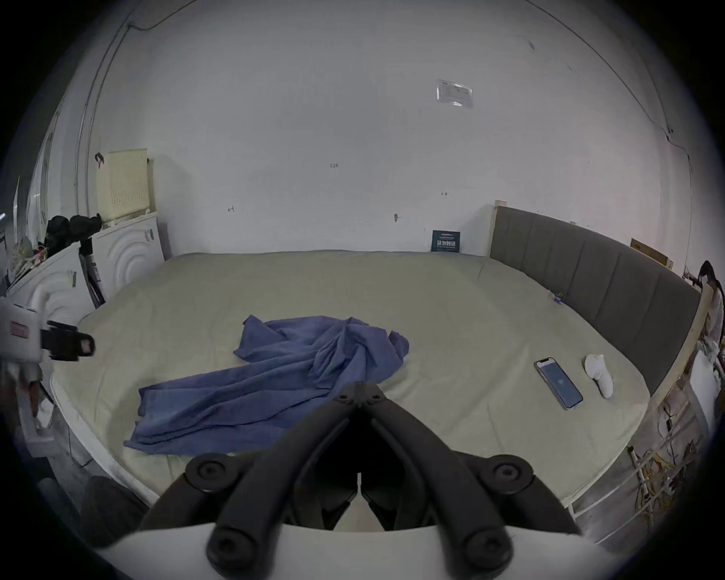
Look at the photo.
The spot at <234, 259> has a depth from the camera of 40 inches.
The camera is separated from the spot at <539, 396> by 11 inches.
The depth of the spot at <466, 175> exceeds that of the spot at <190, 406> by 31 inches.
Looking at the spot at <504, 426> and the spot at <475, 167>, the camera sits closer to the spot at <504, 426>.
The estimated depth of the spot at <442, 123> from the camera is 35 inches.
The segment joining the spot at <475, 167> and the spot at <466, 175> has a length of 3 inches.
